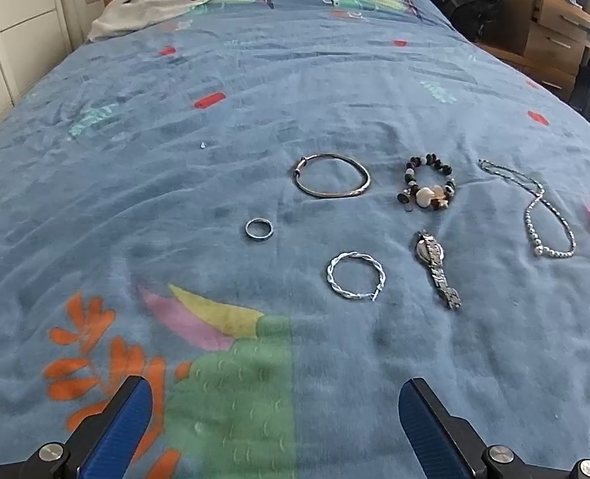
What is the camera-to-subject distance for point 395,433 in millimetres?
164

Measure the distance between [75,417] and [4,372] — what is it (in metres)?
0.083

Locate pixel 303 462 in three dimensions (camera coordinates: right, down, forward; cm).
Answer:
(0.6, 11.4, 15.4)

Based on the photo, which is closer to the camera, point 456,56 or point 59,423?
point 59,423

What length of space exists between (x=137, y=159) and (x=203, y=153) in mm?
72

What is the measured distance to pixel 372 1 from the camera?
42.60 inches

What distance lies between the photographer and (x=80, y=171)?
32.9 cm

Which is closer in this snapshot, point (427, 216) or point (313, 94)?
point (427, 216)

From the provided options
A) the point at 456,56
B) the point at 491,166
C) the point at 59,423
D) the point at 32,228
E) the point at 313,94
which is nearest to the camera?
the point at 59,423

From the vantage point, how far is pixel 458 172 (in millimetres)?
323

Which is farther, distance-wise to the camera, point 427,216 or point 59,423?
point 427,216

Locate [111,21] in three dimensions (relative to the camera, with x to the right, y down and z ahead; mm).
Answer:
(-656, -847, 992)

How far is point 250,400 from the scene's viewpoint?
17.7 centimetres

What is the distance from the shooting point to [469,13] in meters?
1.256

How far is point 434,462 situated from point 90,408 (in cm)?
19.2

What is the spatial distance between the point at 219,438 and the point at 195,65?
1.941 feet

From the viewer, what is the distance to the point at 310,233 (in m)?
0.262

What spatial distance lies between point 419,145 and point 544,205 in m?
0.150

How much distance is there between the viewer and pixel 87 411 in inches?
6.52

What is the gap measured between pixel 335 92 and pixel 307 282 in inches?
12.66

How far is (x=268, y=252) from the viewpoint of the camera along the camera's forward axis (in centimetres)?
24.9

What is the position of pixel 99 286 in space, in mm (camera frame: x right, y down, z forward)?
(-143, 31, 226)

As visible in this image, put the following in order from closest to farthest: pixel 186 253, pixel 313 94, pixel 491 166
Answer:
1. pixel 186 253
2. pixel 491 166
3. pixel 313 94
